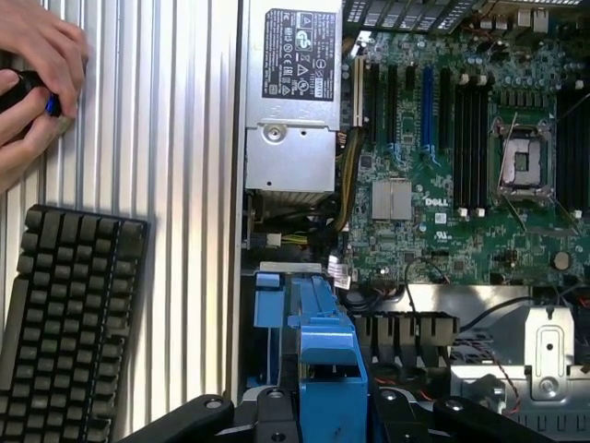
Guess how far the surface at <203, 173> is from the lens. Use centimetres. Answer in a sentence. The distance between the lens and the surface at <203, 173> is 41.3 cm.
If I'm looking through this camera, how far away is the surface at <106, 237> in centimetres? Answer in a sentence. The z-distance from the camera to the surface at <106, 237> is 37.3 cm.
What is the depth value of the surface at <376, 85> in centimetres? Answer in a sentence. Looking through the camera, the surface at <376, 85> is about 39.7 cm away.
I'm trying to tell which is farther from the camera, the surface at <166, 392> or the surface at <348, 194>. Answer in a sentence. Between the surface at <166, 392> and the surface at <348, 194>, the one lying at greater depth is the surface at <166, 392>.
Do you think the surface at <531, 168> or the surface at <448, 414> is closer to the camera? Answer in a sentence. Of the surface at <448, 414> and the surface at <531, 168>, the one nearer the lens is the surface at <448, 414>.
